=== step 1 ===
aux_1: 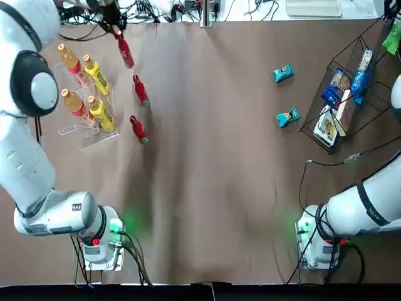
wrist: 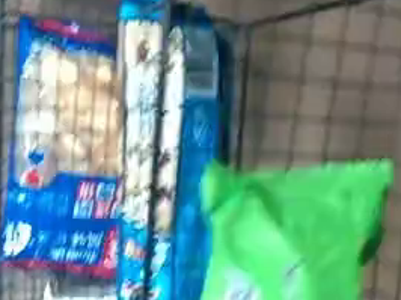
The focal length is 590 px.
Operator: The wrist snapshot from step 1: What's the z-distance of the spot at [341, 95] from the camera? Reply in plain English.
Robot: Depth: 58.9 centimeters.
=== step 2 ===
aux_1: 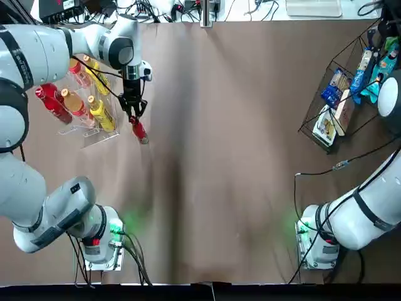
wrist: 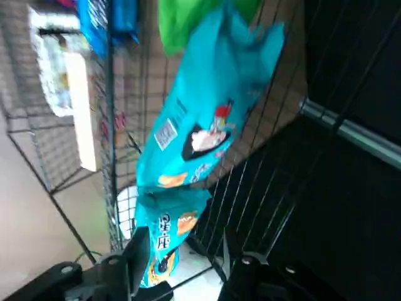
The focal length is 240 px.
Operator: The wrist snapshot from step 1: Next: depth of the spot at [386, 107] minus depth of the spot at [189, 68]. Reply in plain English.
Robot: The spot at [386, 107] sits 27.5 centimeters further back.
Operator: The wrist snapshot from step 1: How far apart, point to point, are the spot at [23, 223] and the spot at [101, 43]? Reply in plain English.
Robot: approx 15.3 centimeters
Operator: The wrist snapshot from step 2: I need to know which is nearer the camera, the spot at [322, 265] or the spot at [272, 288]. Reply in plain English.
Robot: The nearer one is the spot at [272, 288].
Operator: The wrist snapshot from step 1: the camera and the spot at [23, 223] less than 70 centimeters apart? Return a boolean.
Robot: True
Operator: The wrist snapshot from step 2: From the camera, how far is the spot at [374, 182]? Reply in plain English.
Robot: Somewhere near 65.7 centimeters.
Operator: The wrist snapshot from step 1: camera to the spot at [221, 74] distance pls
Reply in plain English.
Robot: Depth: 34.7 centimeters.
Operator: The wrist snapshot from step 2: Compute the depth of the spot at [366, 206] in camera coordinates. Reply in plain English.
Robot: It's 63.0 centimeters away.
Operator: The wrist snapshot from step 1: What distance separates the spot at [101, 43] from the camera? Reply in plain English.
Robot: That's 48.3 centimeters.
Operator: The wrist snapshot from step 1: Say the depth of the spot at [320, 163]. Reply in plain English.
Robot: It's roughly 58.9 centimeters from the lens.
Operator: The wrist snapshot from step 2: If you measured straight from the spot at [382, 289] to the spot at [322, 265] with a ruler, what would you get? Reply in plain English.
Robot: Estimated: 11.9 centimeters.
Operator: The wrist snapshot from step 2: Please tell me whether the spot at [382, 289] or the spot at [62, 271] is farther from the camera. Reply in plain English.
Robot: The spot at [382, 289].
